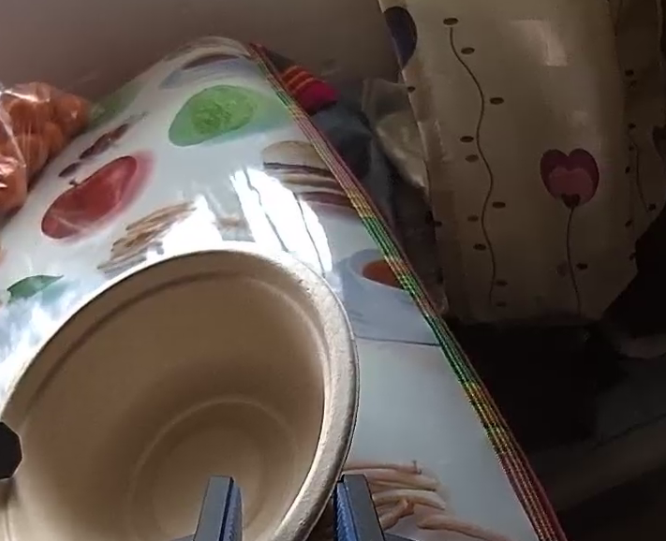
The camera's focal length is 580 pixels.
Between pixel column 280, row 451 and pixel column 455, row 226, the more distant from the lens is pixel column 455, row 226.
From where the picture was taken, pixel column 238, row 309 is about 7.3 inches away.
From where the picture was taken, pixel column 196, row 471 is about 7.2 inches away.
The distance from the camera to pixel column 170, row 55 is 21.3 inches.
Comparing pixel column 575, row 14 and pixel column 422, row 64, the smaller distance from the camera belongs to pixel column 575, row 14.
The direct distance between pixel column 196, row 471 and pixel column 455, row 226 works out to 11.5 inches.
